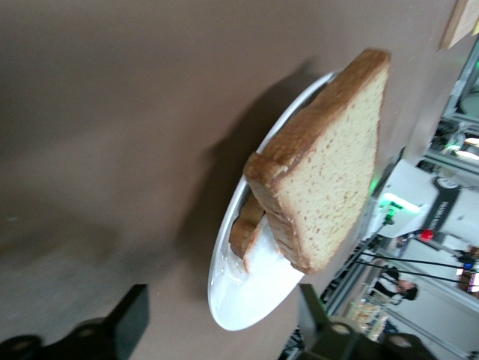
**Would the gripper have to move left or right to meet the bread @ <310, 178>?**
right

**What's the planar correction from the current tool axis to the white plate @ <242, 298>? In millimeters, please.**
right 10 millimeters and down 42 millimeters

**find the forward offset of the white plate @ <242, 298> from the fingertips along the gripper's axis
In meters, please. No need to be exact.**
0.08 meters

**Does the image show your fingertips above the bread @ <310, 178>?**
no

